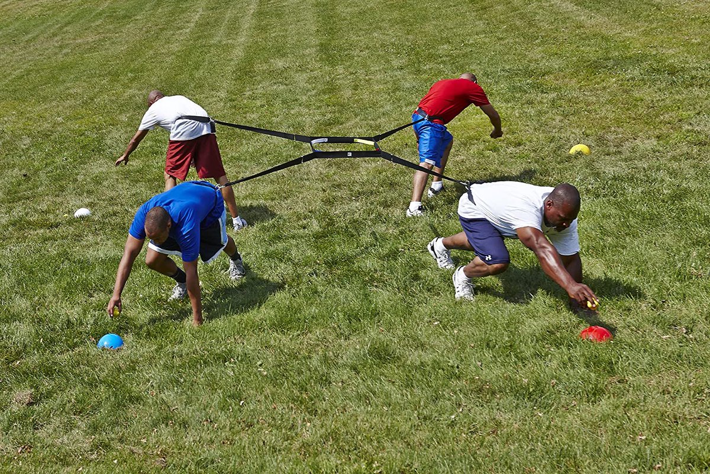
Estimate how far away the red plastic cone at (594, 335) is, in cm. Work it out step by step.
Endpoints: (581, 331), (612, 337)
Actual size ≈ 25.1 cm
Size in pixels = √((612 - 581)² + (337 - 331)²) = 32 px
Focal length ≈ 570 px
Distance from the camera = focal length × actual size / size in pixels = 570 × 25.1 / 32 = 447.1 cm
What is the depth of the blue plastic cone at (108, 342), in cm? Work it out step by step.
Endpoints: (97, 343), (123, 345)
Actual size ≈ 24.1 cm
Size in pixels = √((123 - 97)² + (345 - 343)²) = 26 px
Distance from the camera = focal length × actual size / size in pixels = 570 × 24.1 / 26 = 528.3 cm
